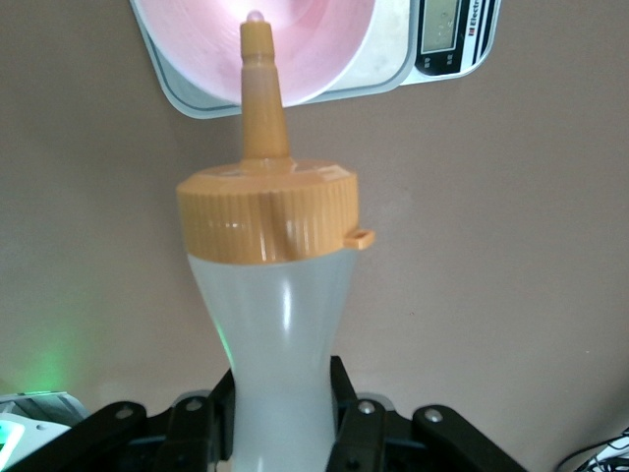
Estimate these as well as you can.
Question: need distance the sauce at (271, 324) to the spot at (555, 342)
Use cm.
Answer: 53.9

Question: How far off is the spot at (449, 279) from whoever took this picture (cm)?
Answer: 40.4

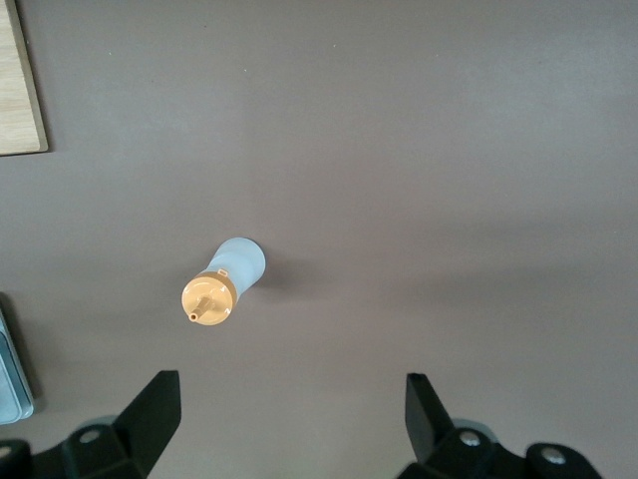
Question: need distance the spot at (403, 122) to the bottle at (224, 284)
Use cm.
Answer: 30.9

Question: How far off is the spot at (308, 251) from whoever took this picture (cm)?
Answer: 54.7

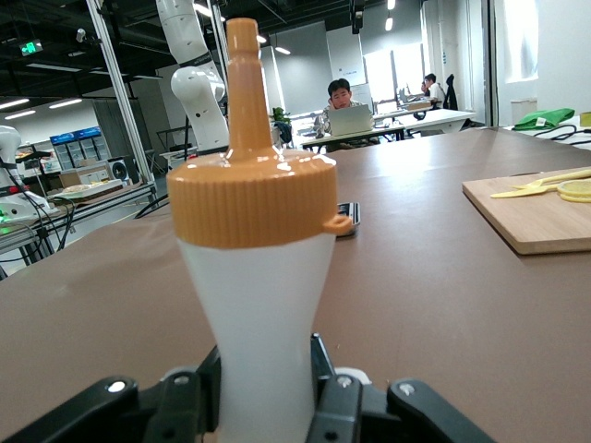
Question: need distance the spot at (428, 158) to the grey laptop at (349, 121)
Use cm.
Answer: 170.4

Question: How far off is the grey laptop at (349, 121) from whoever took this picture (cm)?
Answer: 272.5

